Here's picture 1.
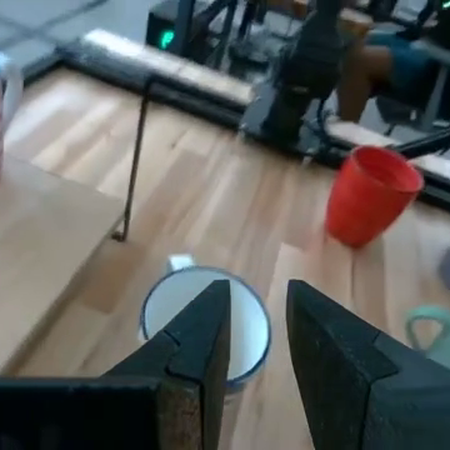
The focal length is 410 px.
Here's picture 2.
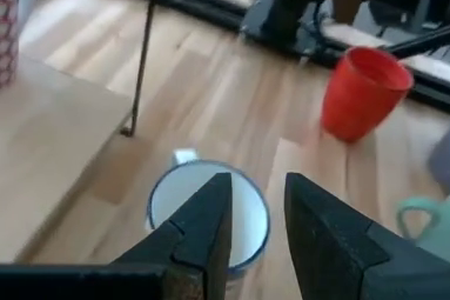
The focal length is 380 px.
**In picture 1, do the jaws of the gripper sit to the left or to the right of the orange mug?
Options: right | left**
left

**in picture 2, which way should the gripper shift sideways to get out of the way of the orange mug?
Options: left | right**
left

